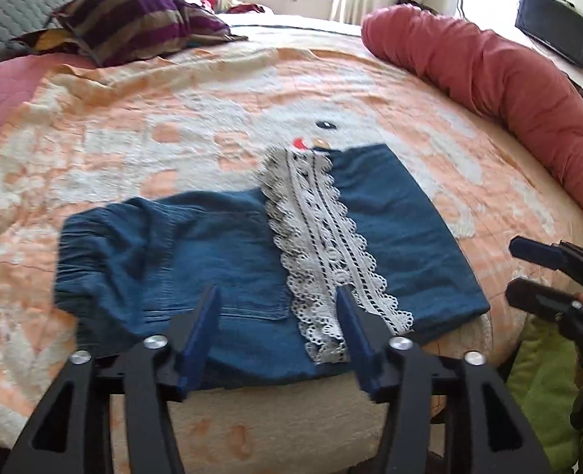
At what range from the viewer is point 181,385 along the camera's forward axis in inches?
2.42

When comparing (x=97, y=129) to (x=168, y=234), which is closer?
(x=168, y=234)

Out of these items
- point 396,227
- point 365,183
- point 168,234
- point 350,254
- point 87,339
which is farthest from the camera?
point 365,183

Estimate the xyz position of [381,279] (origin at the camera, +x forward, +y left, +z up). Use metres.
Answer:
(0.204, -0.072, -0.034)

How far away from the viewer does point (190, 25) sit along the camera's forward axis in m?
0.580

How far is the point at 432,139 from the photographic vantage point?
0.428 m

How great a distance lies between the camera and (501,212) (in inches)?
12.29

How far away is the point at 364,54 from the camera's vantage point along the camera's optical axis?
32.00 inches

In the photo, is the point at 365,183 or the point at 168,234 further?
the point at 365,183

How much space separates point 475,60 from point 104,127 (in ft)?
3.054

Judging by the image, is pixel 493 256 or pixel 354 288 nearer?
pixel 354 288

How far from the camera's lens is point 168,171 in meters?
0.286

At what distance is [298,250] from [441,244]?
152 millimetres

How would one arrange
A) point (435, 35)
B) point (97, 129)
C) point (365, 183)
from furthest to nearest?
point (435, 35), point (97, 129), point (365, 183)

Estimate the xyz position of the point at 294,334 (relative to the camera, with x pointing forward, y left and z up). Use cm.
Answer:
(17.6, -0.3, -6.7)

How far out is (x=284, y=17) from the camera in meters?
1.206

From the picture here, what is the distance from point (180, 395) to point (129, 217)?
0.526ft

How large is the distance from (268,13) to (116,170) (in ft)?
8.180

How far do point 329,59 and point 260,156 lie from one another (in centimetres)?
56.1

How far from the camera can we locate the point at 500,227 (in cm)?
29.1

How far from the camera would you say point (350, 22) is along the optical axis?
7.228 ft

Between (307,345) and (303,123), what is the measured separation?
0.334 metres

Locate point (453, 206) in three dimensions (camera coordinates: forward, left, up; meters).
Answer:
(0.301, -0.211, 0.037)
